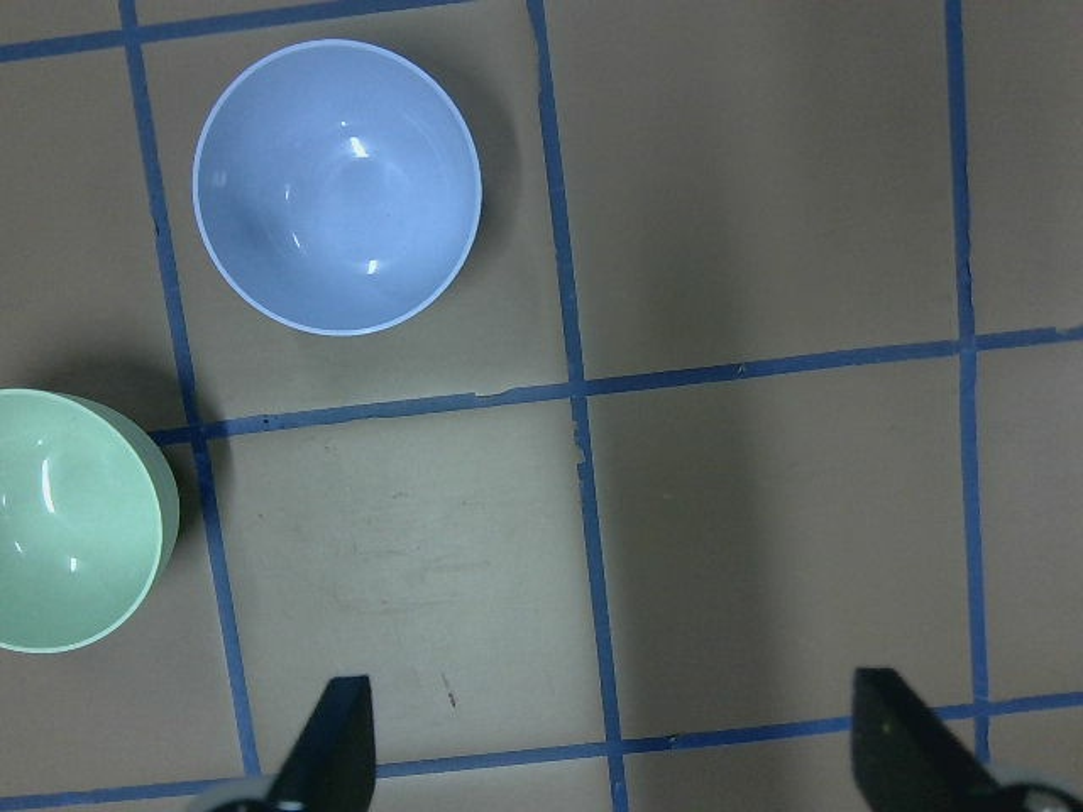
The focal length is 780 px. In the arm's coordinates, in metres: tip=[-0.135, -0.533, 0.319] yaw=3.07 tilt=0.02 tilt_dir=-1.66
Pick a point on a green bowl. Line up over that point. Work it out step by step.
Green bowl: at (88, 486)
Where the gripper would land: (570, 452)
Gap right in the picture ≈ -0.303 m
Gap up in the picture ≈ -0.016 m
Picture right, in the arm's axes = (cos(yaw), sin(yaw)) = (cos(3.07), sin(3.07)) = (-0.997, 0.072)
Picture up, in the arm's axes = (-sin(yaw), cos(yaw)) = (-0.072, -0.997)
Move = gap right × picture right + gap up × picture up = -0.303 × (-0.997, 0.072) + (-0.016) × (-0.072, -0.997) = (0.303, -0.006) m
Goal = tip + move = (-0.135, -0.533) + (0.303, -0.006) = (0.168, -0.539) m
Length of the move = √(0.303² + (-0.006)²) = 0.303 m
Lined up before the move (within 0.02 m)? 0.303 ≥ 0.02, so no
